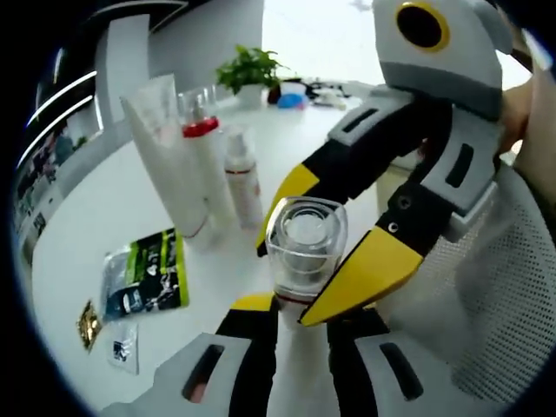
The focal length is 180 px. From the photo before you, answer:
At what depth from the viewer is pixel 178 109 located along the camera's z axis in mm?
127

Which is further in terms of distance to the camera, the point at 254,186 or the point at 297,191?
the point at 254,186

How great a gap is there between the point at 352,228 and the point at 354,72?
7.247 feet

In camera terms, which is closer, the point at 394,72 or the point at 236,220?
the point at 394,72

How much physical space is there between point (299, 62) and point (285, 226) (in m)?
2.361

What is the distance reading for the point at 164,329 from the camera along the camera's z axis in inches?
4.70

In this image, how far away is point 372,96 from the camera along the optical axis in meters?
0.093

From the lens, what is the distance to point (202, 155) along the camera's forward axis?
0.525 feet

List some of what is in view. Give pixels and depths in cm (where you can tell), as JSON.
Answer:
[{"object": "small pale sachet", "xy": [121, 352]}, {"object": "potted plant", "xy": [252, 69], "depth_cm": 65.8}, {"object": "white tube", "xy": [166, 147], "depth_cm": 11.3}, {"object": "gold sachet", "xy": [87, 321]}, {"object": "red-collared pump bottle", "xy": [203, 166], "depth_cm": 16.7}, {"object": "table", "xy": [95, 217]}]

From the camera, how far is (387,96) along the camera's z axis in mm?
85

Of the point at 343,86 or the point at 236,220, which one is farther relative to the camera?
the point at 343,86

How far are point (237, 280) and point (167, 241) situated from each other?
116 millimetres

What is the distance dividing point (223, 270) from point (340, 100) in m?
1.049

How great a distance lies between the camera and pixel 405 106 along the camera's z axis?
7.5 centimetres

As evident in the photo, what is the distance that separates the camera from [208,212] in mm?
193

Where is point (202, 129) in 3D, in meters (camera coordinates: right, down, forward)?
(-0.089, -0.082, 0.148)

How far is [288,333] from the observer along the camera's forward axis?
5.26 inches

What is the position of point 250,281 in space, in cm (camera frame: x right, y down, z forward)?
(-4.5, 6.7, 17.1)
